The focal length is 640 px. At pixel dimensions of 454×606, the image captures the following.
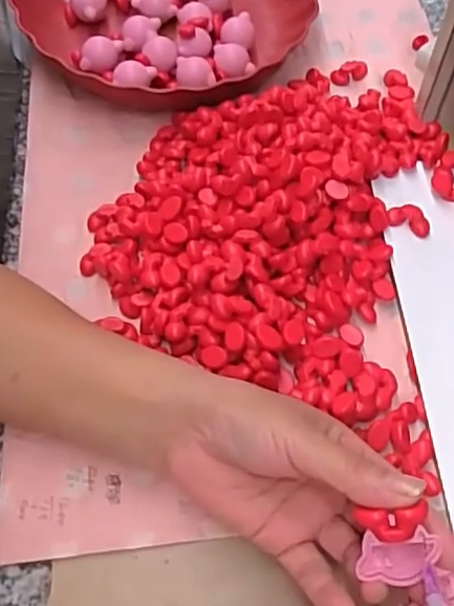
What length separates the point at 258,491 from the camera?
323 millimetres

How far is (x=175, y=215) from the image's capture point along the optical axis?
16.71 inches

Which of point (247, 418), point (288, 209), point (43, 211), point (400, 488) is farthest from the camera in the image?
point (43, 211)

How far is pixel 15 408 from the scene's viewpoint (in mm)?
360

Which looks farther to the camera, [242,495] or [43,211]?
[43,211]

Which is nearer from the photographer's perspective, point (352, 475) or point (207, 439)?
point (352, 475)

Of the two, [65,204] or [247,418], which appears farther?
[65,204]

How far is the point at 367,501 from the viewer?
0.920 feet

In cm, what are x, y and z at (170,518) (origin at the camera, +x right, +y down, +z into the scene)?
(-3.1, 11.9, 36.7)

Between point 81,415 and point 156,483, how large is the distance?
0.065 metres

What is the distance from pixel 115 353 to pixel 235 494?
0.096m

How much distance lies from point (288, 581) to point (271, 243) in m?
0.198

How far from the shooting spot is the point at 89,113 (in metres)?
0.510

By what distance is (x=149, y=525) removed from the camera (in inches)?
14.39

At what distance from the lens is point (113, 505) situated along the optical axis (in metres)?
0.371

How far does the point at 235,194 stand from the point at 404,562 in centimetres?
23.9

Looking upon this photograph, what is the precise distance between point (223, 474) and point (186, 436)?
27 millimetres

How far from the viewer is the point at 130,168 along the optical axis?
0.479 meters

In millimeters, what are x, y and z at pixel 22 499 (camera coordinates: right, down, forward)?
(-114, 110, 376)

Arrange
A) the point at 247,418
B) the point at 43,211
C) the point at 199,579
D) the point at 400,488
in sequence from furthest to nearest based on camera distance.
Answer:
the point at 43,211, the point at 199,579, the point at 247,418, the point at 400,488

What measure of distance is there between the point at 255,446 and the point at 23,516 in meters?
0.152

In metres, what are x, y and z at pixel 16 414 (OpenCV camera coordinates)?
(-0.116, 0.061, 0.365)

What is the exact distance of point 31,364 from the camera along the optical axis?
0.347 metres
